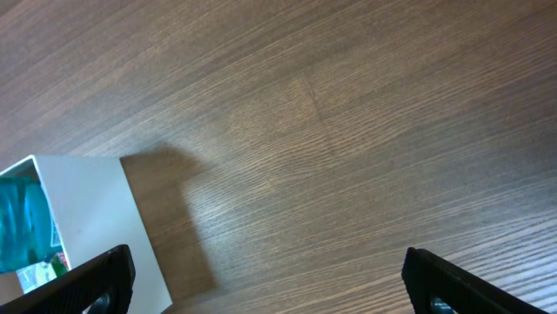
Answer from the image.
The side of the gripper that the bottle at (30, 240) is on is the left.
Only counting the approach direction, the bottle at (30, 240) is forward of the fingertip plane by 11 cm.
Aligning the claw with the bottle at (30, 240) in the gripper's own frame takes 20 cm left and 9 cm down.
